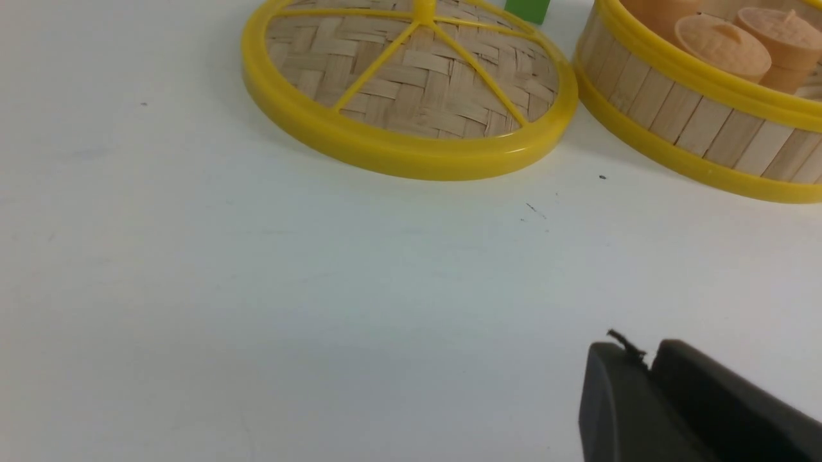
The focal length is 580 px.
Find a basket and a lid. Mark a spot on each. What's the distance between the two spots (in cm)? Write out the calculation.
Basket: pixel (732, 132), depth: about 34.5 cm
Lid: pixel (711, 39), depth: about 35.1 cm
Offset across the image: about 5.8 cm
Depth offset = 35.1 - 34.5 = 0.6 cm
Distance = sqrt(offset across the image^2 + depth offset^2) = sqrt(5.8^2 + 0.6^2) = 5.8 cm
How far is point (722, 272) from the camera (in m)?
0.308
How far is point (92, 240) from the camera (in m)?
0.255
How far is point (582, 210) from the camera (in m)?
0.328
